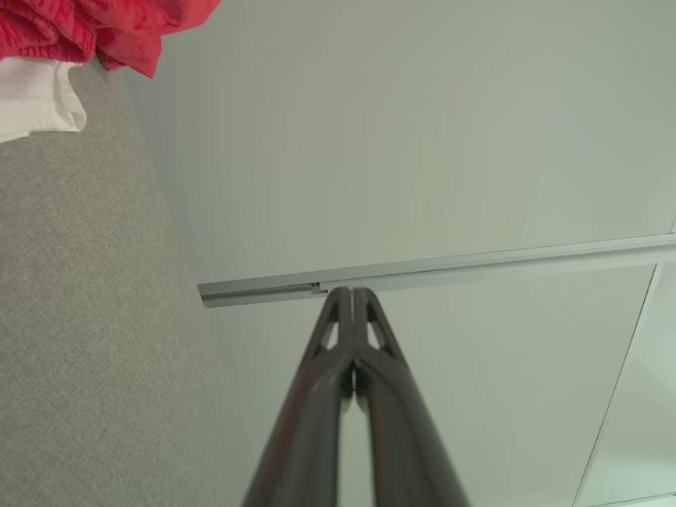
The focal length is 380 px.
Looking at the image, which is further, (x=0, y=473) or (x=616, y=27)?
(x=616, y=27)

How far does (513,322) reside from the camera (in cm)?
87.7

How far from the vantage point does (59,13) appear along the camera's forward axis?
194mm

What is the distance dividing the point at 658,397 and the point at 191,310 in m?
1.305

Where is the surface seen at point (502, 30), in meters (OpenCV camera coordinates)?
(0.259, -0.351, 0.596)

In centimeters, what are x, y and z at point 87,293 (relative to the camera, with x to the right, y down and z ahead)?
(-15.6, 2.5, 24.5)

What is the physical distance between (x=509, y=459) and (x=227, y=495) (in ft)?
3.328

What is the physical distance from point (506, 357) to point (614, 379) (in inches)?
13.96

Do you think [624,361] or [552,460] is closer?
[624,361]

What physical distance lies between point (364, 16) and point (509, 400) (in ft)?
3.146

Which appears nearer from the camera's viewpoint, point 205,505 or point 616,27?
point 205,505

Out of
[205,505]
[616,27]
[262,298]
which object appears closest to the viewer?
[205,505]

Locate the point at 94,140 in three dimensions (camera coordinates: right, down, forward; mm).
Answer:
(-175, -82, 288)

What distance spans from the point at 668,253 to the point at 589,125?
15.26 inches

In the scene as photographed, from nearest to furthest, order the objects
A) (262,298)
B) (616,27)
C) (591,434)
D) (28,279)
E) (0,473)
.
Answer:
1. (0,473)
2. (28,279)
3. (616,27)
4. (262,298)
5. (591,434)

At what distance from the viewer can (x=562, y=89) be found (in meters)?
0.638

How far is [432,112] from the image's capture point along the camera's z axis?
0.652 m

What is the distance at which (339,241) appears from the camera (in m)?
0.757

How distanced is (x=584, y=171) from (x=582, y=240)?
0.153 meters

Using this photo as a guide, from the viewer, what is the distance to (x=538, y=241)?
77.6 centimetres

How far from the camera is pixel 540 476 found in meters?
1.166

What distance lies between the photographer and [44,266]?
0.701 ft

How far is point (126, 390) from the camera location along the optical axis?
26.8 centimetres
